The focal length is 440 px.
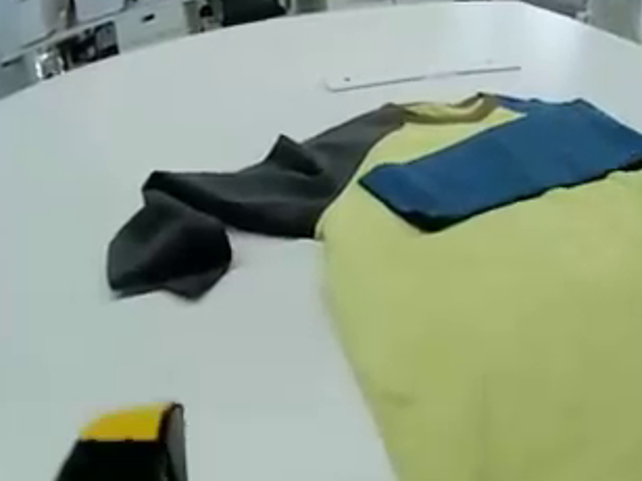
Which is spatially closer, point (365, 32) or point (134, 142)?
point (134, 142)

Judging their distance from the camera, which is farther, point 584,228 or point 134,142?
point 134,142

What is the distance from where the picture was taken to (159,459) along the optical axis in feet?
0.288

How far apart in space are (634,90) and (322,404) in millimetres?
618

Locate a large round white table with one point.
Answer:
[1,340]

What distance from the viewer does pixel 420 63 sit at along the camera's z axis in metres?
0.616

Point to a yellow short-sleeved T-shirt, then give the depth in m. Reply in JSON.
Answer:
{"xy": [553, 340], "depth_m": 0.214}

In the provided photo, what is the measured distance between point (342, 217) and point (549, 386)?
0.619ft

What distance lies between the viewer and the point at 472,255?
277 mm

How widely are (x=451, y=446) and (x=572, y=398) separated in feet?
0.222

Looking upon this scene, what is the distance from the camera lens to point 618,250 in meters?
0.258

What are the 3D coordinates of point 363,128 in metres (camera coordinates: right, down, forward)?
(0.041, -0.114, 0.438)

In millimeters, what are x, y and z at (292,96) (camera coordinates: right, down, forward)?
(-42, -184, 552)

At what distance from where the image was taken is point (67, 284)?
310 mm

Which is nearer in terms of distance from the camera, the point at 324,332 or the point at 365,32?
the point at 324,332

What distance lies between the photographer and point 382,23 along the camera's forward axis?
86.8cm

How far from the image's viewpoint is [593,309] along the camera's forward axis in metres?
0.224

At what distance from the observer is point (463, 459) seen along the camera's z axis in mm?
174

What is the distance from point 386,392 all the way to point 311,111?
0.376 metres
